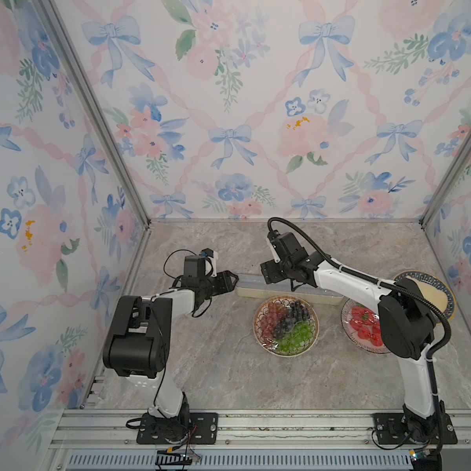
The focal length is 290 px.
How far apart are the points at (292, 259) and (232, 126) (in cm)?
51.6
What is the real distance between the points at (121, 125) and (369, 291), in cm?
91.2
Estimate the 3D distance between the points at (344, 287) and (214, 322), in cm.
49.6
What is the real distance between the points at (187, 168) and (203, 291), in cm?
52.3
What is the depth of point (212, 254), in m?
0.923
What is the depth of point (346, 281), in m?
0.619
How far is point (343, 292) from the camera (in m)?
0.641
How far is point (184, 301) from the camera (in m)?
0.705
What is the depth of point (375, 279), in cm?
59.5
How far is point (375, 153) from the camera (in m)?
1.034
